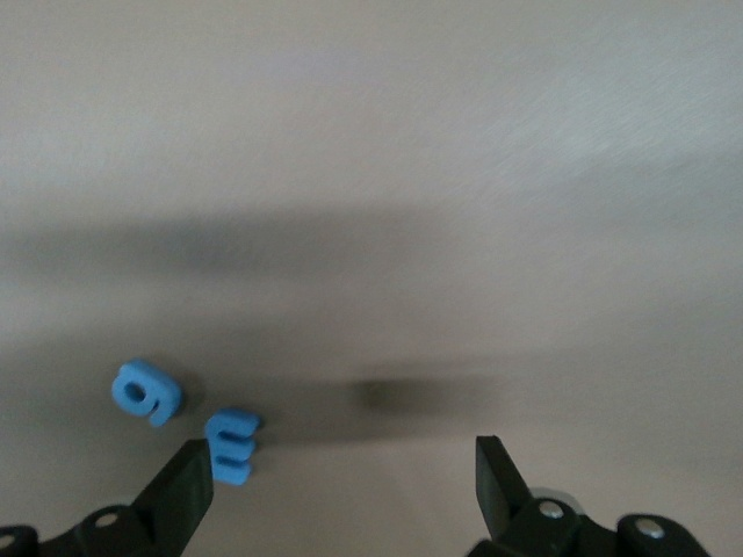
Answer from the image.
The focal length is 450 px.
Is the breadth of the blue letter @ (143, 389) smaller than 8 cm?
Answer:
Yes
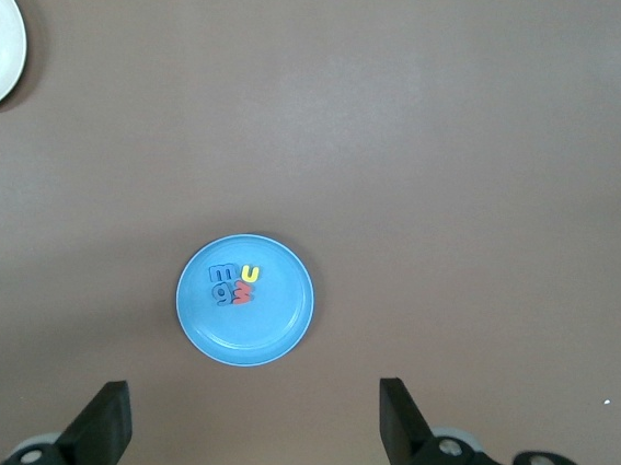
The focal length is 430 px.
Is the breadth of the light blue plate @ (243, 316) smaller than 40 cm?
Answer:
Yes
